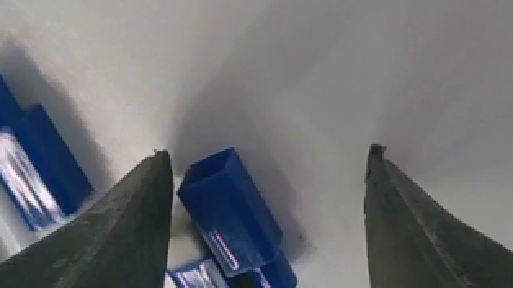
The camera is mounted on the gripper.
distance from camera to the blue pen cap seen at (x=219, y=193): 14.7 cm
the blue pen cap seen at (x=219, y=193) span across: 1.5 cm
